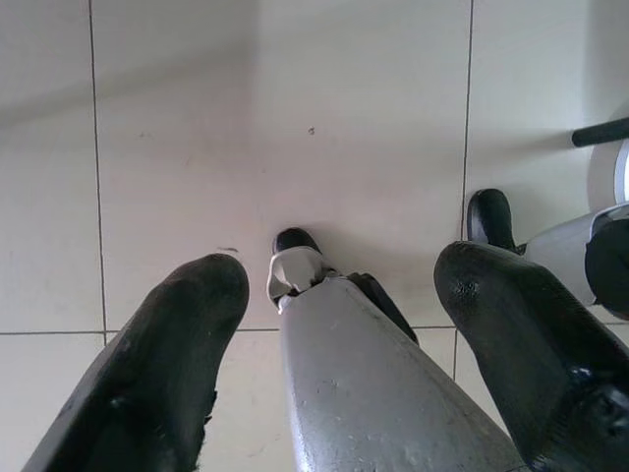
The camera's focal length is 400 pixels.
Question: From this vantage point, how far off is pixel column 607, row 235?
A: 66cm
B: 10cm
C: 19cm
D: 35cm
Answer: D: 35cm

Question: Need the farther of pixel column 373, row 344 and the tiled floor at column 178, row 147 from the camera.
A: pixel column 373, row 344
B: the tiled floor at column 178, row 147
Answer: B: the tiled floor at column 178, row 147

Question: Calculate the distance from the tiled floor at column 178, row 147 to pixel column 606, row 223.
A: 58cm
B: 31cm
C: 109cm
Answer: A: 58cm

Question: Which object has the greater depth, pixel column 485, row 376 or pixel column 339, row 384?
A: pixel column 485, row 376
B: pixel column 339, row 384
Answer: B: pixel column 339, row 384

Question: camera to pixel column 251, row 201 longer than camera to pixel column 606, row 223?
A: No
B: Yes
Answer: B: Yes

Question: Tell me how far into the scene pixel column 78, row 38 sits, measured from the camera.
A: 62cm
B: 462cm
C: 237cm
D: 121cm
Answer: A: 62cm

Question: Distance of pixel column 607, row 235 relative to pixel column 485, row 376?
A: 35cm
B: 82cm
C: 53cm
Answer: A: 35cm

